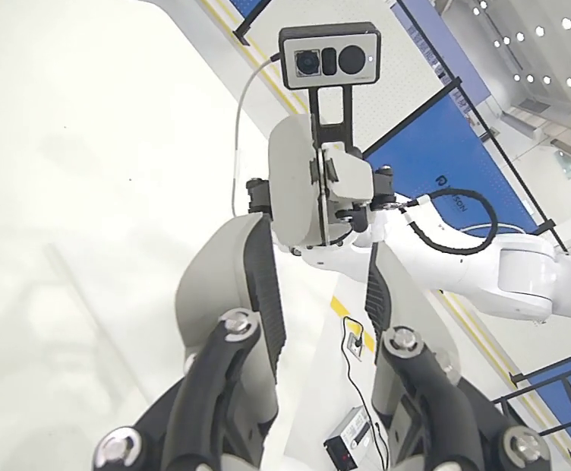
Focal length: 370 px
Pixel (384, 138) lies at roughly 311 centimetres from the camera.
In camera coordinates, pixel (70, 210) has a depth of 35 centimetres.
The estimated distance from pixel (477, 161) to pixel (384, 138) is 81 centimetres.
Between pixel (498, 208) and pixel (124, 224), the distance is 331 centimetres.
Seen from the camera, of pixel (187, 96) and pixel (477, 161) the further one is pixel (477, 161).
As the crow flies, pixel (70, 210) to pixel (187, 96) is 33 centimetres.
The camera sees pixel (498, 208) at a depth of 299 centimetres.
